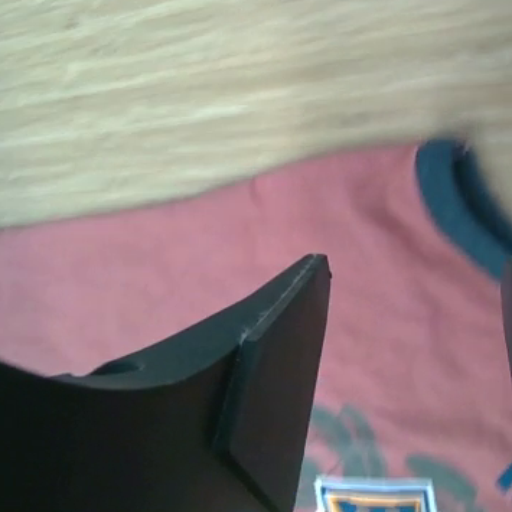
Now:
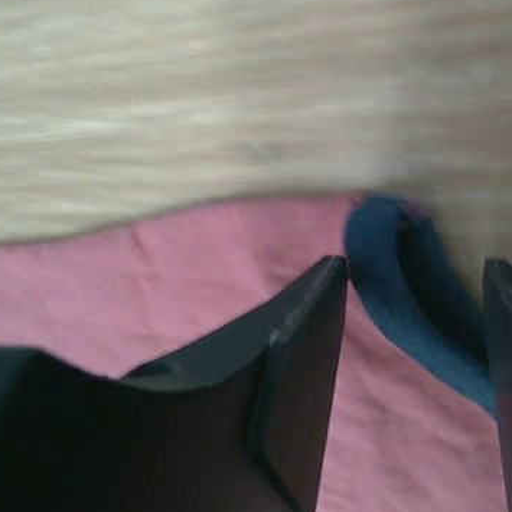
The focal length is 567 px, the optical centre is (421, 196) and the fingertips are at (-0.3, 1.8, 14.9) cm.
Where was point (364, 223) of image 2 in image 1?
[429, 156]
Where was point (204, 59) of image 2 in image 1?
[313, 57]
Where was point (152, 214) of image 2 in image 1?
[265, 171]
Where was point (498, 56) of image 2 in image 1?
out of view
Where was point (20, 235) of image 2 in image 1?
[155, 199]
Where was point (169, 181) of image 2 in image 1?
[281, 144]
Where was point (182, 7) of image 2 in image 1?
[301, 22]
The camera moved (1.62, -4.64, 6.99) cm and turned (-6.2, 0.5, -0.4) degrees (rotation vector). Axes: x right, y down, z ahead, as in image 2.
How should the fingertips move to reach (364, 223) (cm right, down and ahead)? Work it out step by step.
Match in image 1: (429, 156)
Lens distortion: small
Without the rotation = (429, 156) rotated by (6.2, -0.5, 0.4) degrees = (425, 94)
Disparity in y = 94 - 223 = -129 px
Pixels from centre = 94 - 196 = -102 px
Depth = (focal length × move down - pixels from centre × move ahead) / disparity = (567 × (-4.64) - (-102) × 6.99) / (-129) = (-2630.88 - (-712.98)) / (-129) = -1917.9 / (-129) = 14.9 cm
Right of the camera = (x - centre x) × depth / focal length = (364 - 421) × 14.9 / 567 = -1.5 cm
Down from the camera = (y - centre y) × depth / focal length = (223 - 196) × 14.9 / 567 = 0.7 cm
Offset = (right, down, depth) - fingertips = (-1.5, 0.7, 14.9) - (-0.3, 1.8, 14.9) = (-1.2, -1.1, 0.0) cm
Would the fingertips close on that exact spot? maybe
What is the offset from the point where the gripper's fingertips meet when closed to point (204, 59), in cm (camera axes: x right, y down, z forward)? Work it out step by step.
Match in image 1: (313, 57)
Lens distortion: small
Without the rotation = (313, 57) rotated by (6.2, -0.5, 0.4) degrees = (305, -11)
Disparity in x = 305 - 204 = 101 px
Pixels from centre = 305 - 421 = -116 px
Depth = (focal length × move right - pixels from centre × move ahead) / disparity = (567 × 1.62 - (-116) × 6.99) / 101 = (918.54 - (-810.84)) / 101 = 1729.38 / 101 = 17.1 cm
Right of the camera = (x - centre x) × depth / focal length = (204 - 421) × 17.1 / 567 = -6.5 cm
Down from the camera = (y - centre y) × depth / focal length = (59 - 196) × 17.1 / 567 = -4.1 cm
Offset = (right, down, depth) - fingertips = (-6.5, -4.1, 17.1) - (-0.3, 1.8, 14.9) = (-6.2, -5.9, 2.2) cm
Would the fingertips close on that exact spot? no
